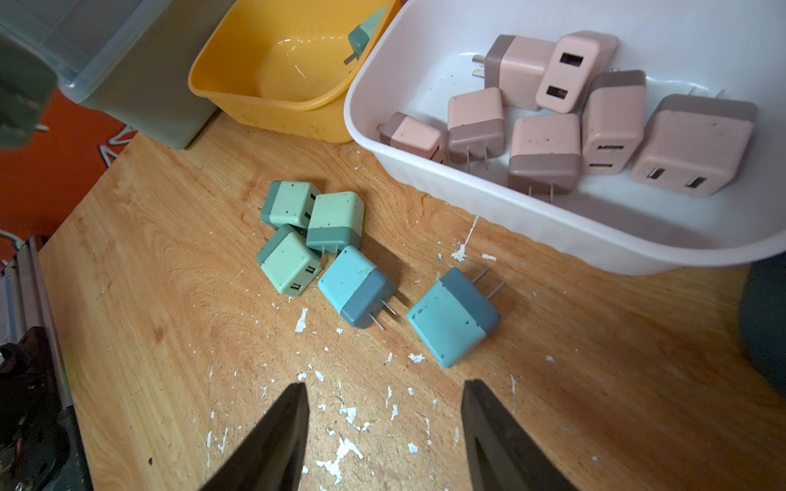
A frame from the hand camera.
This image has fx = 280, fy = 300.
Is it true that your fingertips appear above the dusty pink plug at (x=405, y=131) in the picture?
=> No.
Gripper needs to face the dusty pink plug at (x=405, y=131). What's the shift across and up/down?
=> 14 mm right, 63 mm up.
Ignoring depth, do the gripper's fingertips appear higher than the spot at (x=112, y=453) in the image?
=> Yes.
